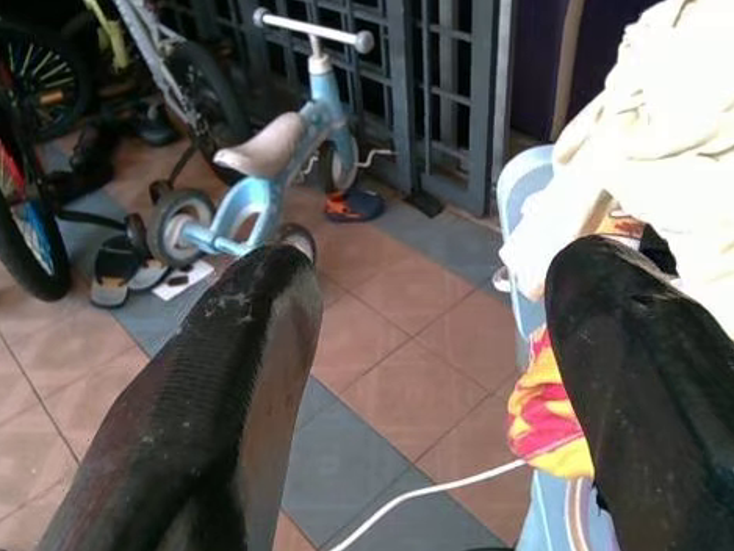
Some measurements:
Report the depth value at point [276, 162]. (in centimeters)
around 126.2 centimeters

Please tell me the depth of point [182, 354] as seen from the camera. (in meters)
around 0.069 meters

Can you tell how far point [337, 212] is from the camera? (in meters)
around 1.433 meters

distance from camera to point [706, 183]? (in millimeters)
around 294 millimeters

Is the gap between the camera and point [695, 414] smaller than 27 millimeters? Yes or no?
no

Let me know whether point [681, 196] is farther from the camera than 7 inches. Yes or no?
yes

